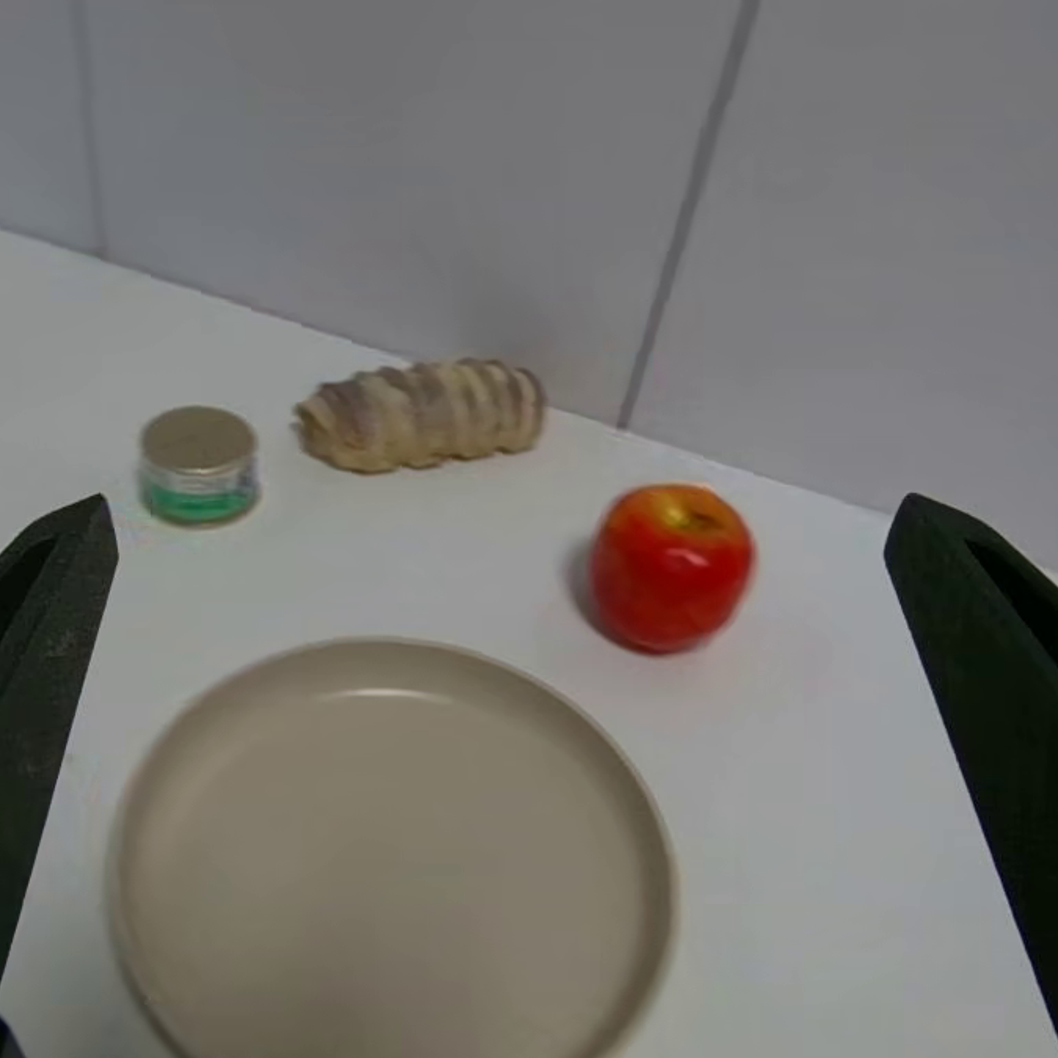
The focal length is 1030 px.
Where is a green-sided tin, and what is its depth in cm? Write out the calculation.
Location: (195, 473)
Endpoints: (140, 465), (255, 465)
Size in the image = 255 - 140 = 115 px
Real size: about 6.0 cm
Distance from the camera = focal length * real size / size in the image = 1030 * 6.0 / 115 = 53.7 cm
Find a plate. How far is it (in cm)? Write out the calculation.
Location: (391, 897)
Endpoints: (113, 873), (672, 873)
Size in the image = 672 - 113 = 559 px
Real size: about 21.2 cm
Distance from the camera = focal length * real size / size in the image = 1030 * 21.2 / 559 = 39.1 cm
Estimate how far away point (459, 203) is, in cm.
63.2
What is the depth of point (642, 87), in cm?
54.7
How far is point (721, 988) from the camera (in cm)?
39.5
